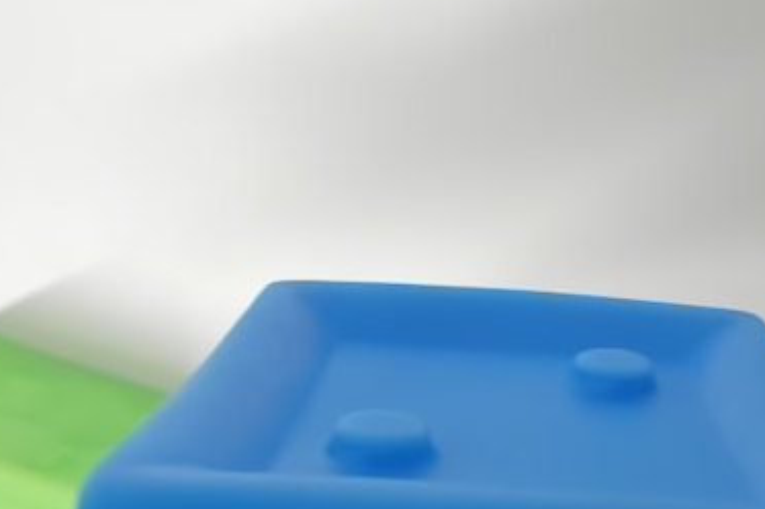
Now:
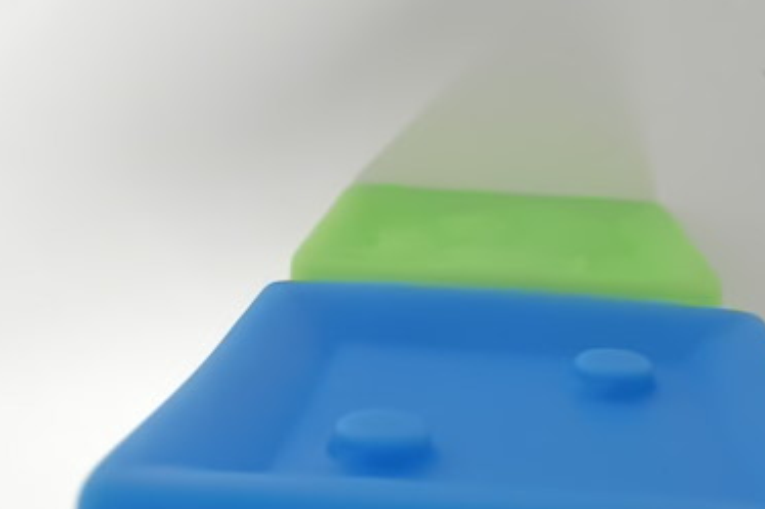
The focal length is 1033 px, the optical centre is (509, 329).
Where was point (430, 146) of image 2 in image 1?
[32, 320]
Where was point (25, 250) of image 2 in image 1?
out of view
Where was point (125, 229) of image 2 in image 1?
out of view
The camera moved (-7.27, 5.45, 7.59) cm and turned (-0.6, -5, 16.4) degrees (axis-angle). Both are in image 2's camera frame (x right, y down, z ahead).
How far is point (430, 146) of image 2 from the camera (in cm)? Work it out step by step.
Same point in image 1: (32, 320)
Lens distortion: small
Without the rotation = (32, 320) rotated by (0.6, 5, -16.4) degrees = (151, 428)
Disparity in y = 428 - 146 = 282 px
Pixels from centre = 428 - 329 = 99 px
Depth = (focal length · move down - pixels from centre · move ahead) / disparity = (1033 · 5.45 - 99 · 7.59) / 282 = (5629.85 - 751.41) / 282 = 4878.44 / 282 = 17.3 cm
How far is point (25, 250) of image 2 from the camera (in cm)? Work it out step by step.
Same point in image 1: out of view, so can't triangulate
Depth by eye ≈ 18.0 cm
